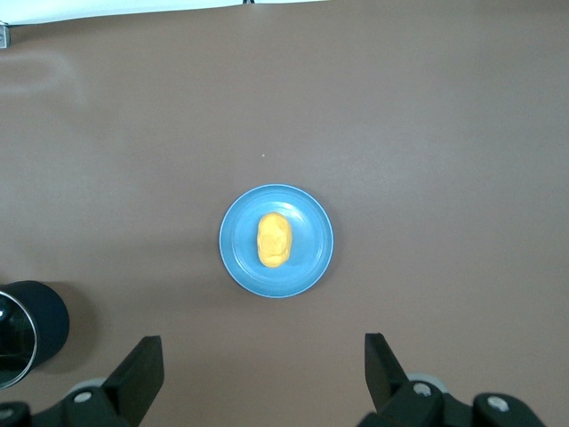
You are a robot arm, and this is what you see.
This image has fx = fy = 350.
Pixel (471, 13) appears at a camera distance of 57.9 cm.
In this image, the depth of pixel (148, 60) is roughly 61.6 cm.
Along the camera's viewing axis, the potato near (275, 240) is 55.7 cm out.
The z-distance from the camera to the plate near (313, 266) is 60.4 cm.
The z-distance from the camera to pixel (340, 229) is 61.1 cm.
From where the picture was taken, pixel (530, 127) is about 58.3 cm away.
